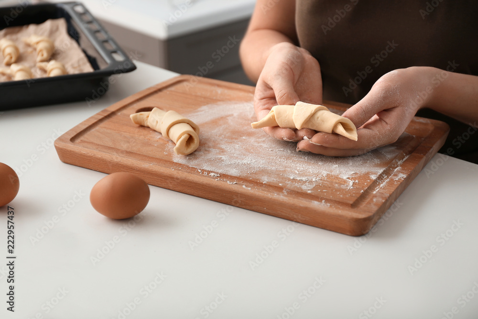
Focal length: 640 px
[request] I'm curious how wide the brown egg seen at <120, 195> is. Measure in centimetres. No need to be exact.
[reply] 4 centimetres
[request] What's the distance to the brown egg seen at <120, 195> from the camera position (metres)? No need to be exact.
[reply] 0.60 metres
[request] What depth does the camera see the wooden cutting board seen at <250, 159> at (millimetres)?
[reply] 687 millimetres
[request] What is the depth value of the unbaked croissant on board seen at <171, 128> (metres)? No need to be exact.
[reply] 0.71 metres
